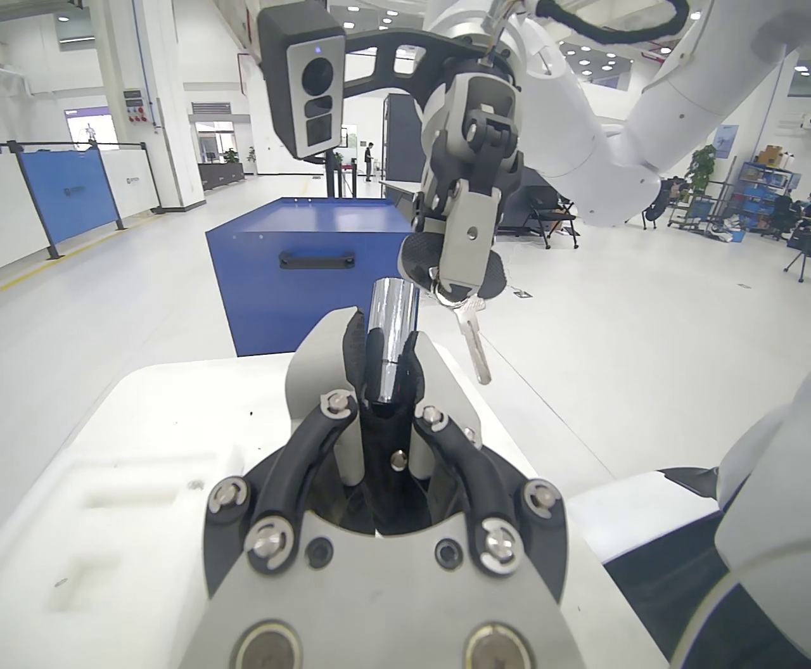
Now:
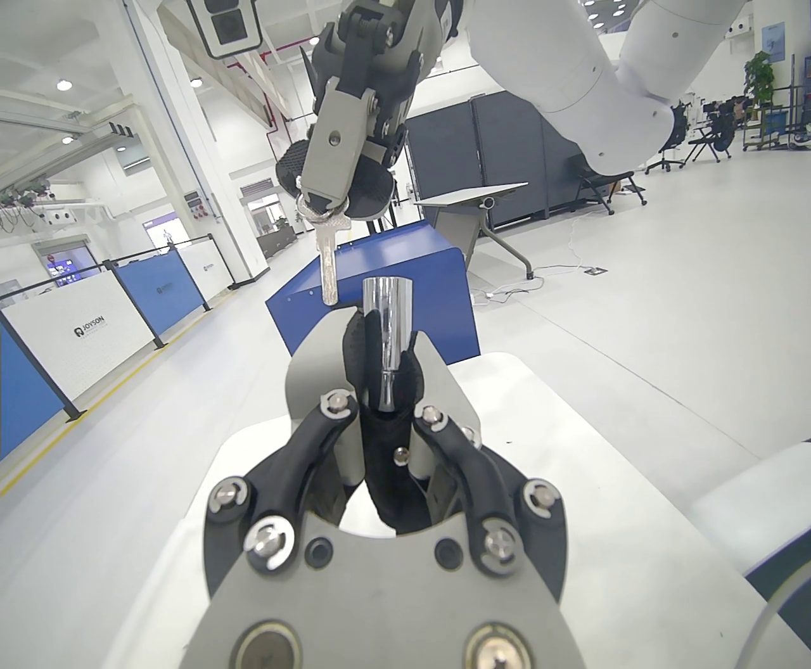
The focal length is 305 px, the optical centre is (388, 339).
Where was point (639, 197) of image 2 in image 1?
[573, 240]
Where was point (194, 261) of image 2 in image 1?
[116, 169]
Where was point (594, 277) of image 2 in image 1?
[520, 300]
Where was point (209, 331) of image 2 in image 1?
[119, 253]
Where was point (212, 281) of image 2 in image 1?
[133, 198]
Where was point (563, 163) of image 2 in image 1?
[521, 189]
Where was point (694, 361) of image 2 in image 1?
[581, 388]
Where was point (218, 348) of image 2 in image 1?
[125, 275]
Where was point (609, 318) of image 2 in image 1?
[524, 338]
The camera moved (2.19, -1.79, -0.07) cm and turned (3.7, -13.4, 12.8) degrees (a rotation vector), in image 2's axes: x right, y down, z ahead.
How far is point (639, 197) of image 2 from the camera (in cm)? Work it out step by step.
In image 1: (573, 240)
Lens distortion: too large to triangulate
Estimated depth ≈ 377.2 cm
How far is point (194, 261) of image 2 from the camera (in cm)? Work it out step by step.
In image 1: (116, 169)
Lens distortion: too large to triangulate
Estimated depth ≈ 502.8 cm
